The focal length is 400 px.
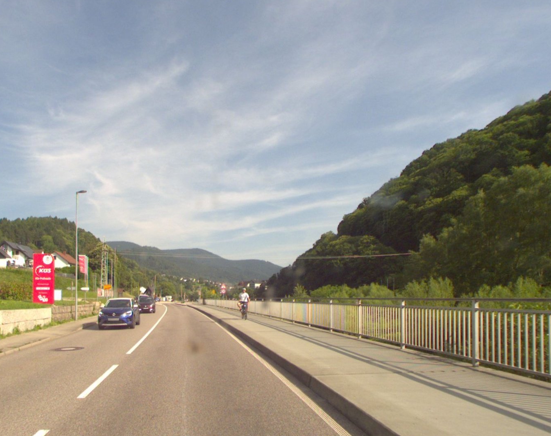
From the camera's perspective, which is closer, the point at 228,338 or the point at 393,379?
the point at 393,379

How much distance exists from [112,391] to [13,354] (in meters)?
6.16

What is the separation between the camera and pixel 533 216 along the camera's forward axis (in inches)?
3318

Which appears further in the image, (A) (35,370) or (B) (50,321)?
(B) (50,321)

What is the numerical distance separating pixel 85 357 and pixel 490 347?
9240 millimetres

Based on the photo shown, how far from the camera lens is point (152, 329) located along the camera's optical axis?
56.8 feet

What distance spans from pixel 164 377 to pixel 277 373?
2.16 m

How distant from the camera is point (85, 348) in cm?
1091

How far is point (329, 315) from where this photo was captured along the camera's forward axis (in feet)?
48.2

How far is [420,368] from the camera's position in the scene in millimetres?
7192

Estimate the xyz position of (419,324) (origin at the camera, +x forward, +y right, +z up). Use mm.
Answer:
(9327, 3056, -2326)

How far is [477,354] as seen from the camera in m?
7.56

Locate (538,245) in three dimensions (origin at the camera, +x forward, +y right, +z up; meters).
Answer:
(82.44, 44.86, -5.76)

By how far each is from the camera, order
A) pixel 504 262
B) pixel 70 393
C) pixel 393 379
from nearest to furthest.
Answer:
pixel 70 393 → pixel 393 379 → pixel 504 262

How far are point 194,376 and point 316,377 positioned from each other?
2.30 meters

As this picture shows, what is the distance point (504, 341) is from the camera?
6.94m

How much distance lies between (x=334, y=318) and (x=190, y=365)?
23.6ft

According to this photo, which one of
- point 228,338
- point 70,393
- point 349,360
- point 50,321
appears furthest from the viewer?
point 50,321

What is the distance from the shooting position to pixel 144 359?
8909mm

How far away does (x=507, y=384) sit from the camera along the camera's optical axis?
610cm

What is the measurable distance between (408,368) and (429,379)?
0.97m

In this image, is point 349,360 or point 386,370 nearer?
point 386,370

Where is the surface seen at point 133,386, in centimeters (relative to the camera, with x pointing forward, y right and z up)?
(595, -233, -272)
